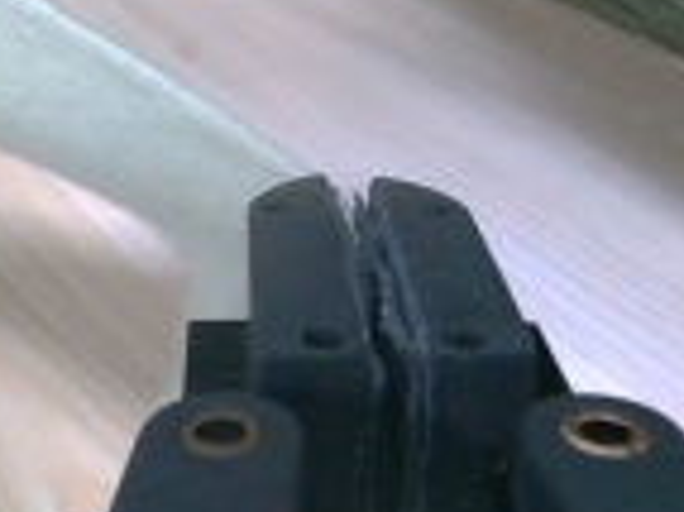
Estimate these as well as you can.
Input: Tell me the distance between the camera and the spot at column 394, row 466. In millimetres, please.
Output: 84 mm.
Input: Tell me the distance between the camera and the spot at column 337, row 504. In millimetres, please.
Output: 81 mm.
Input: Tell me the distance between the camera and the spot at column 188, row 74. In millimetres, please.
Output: 229 mm.
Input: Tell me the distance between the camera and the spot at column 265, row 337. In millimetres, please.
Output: 78 mm.
